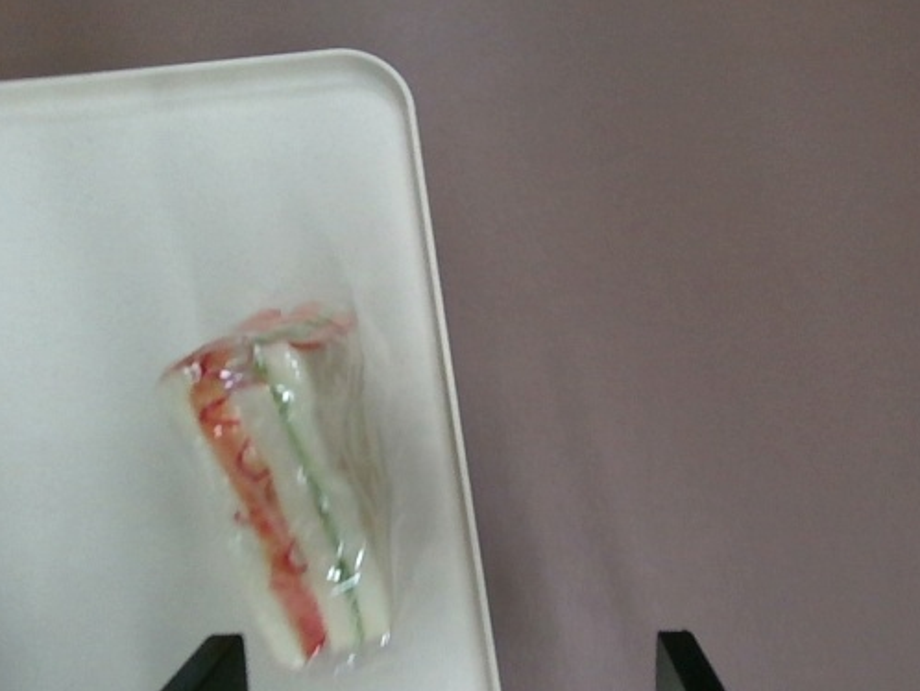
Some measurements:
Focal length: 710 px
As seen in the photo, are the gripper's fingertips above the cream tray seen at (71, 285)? nope
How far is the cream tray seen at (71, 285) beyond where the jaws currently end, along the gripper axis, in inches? about 6.8 in
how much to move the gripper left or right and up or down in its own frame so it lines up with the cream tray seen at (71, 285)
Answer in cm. left 18.6 cm; up 8.2 cm
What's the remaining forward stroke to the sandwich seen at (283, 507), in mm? about 82 mm
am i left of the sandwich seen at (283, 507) nope
